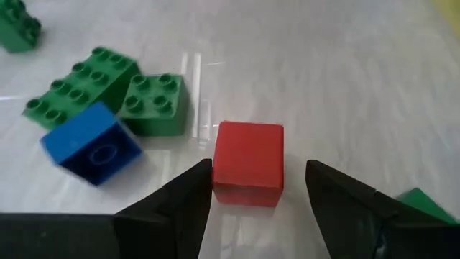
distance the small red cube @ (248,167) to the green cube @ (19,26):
8 in
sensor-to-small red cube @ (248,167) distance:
4 in
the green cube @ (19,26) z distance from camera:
7 in
